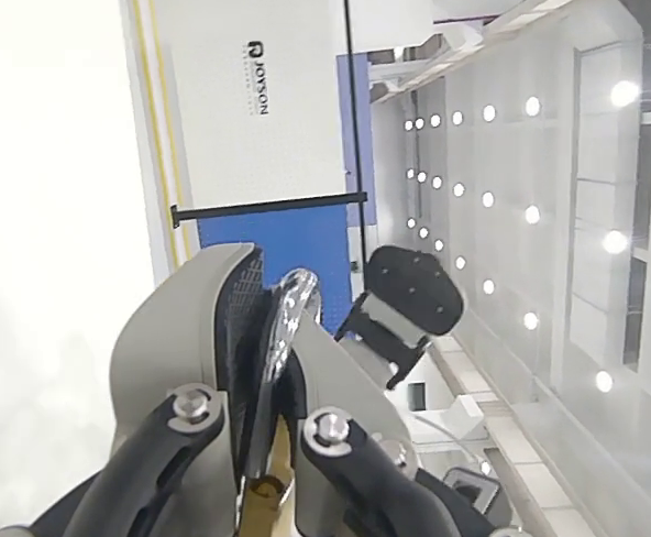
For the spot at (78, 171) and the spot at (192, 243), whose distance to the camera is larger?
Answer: The spot at (192, 243) is deeper.
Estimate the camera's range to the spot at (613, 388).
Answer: Somewhere near 28.6 ft.
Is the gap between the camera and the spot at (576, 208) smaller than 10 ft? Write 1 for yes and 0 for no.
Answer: 0
